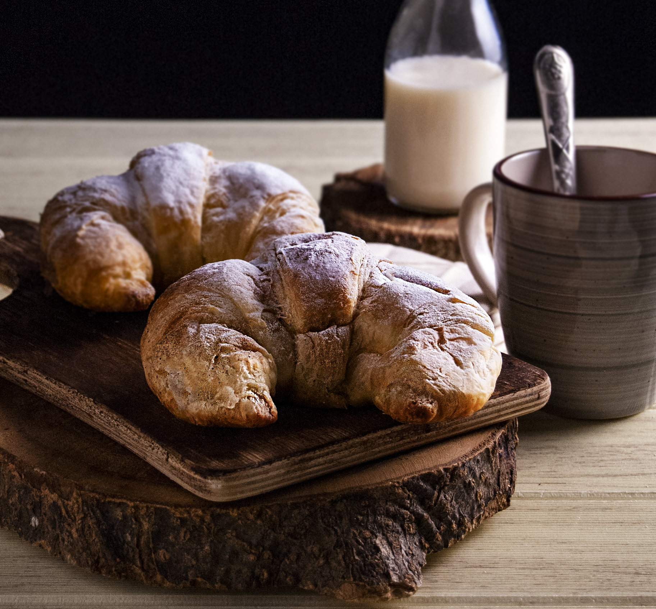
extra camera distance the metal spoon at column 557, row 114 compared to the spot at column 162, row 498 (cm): 9.5
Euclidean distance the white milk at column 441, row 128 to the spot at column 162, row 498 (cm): 30.7
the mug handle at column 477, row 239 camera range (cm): 56.3
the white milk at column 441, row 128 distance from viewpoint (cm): 68.0
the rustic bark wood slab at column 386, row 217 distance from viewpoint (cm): 68.6
